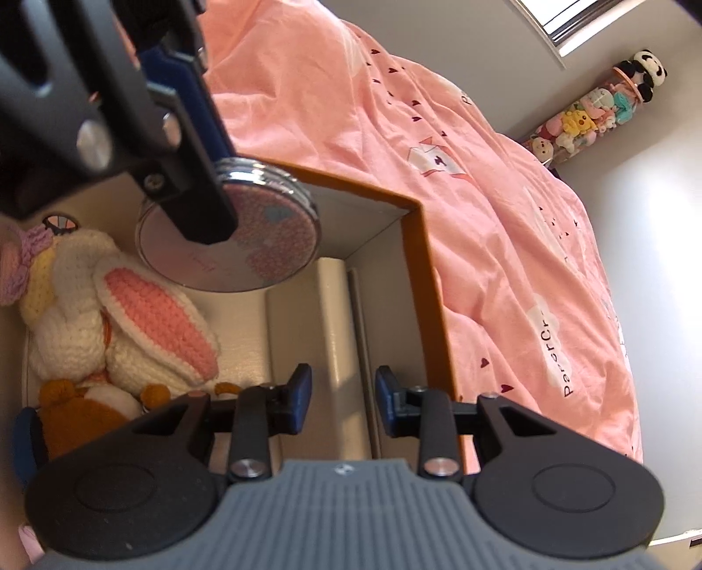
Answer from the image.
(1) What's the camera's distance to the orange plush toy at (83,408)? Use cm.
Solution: Roughly 9.8 cm from the viewpoint.
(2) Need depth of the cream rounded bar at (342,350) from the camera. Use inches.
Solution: Roughly 6.9 in from the viewpoint.
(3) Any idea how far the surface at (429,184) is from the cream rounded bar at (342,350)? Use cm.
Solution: Looks like 26.3 cm.
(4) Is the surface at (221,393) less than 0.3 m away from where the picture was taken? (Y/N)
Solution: Y.
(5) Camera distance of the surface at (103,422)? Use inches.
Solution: The depth is 4.0 in.
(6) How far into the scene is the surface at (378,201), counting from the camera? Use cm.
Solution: Depth: 16.0 cm.
